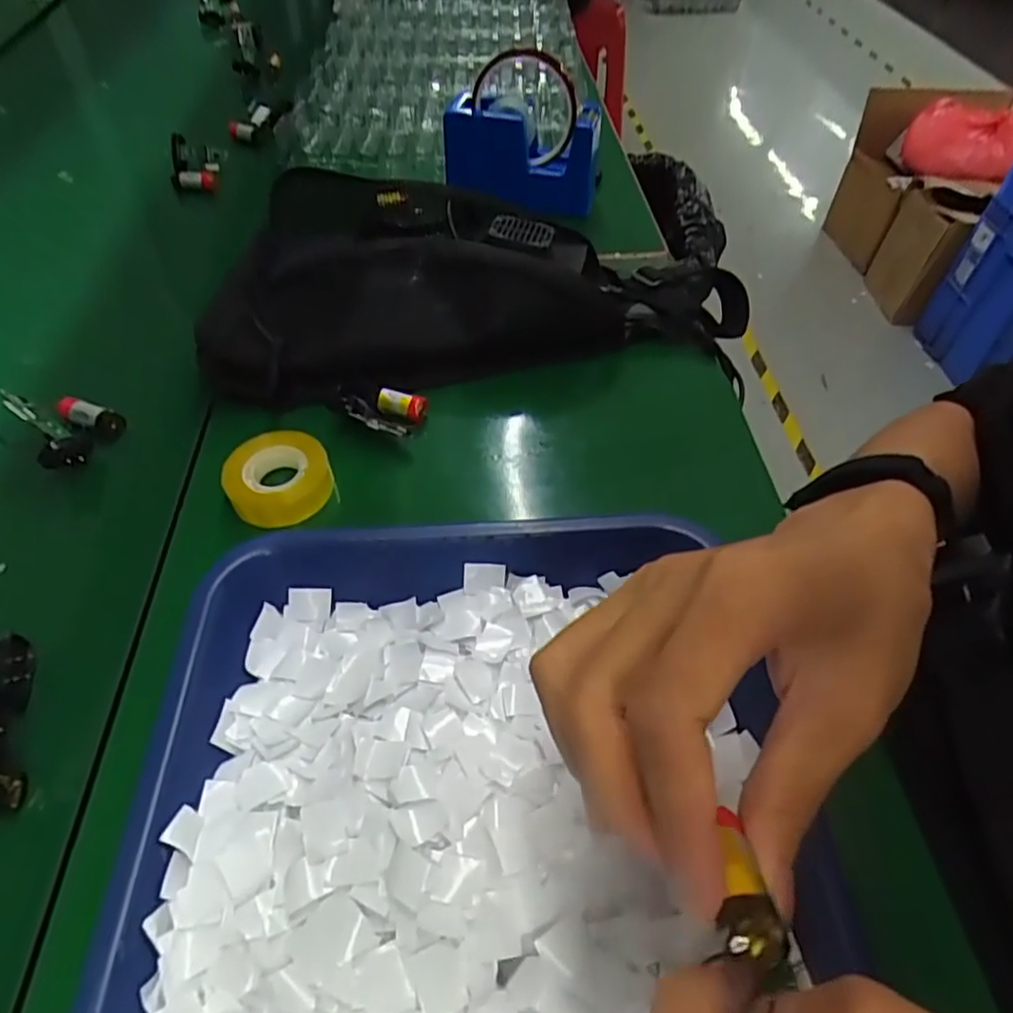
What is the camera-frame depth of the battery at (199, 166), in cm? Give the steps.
Edges: (181, 134), (181, 191)
Real size across the line of sight ≈ 5.2 cm
Size in pixels = 191 − 134 = 57 px
Focal length ≈ 650 px
Depth = focal length × real size ÷ size in pixels = 650 × 5.2 ÷ 57 = 59.3 cm
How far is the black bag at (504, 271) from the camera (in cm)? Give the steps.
Edges: (213, 296), (748, 296)
Real size across the line of sight ≈ 36.1 cm
Size in pixels = 748 − 213 = 535 px
Depth = focal length × real size ÷ size in pixels = 650 × 36.1 ÷ 535 = 43.9 cm
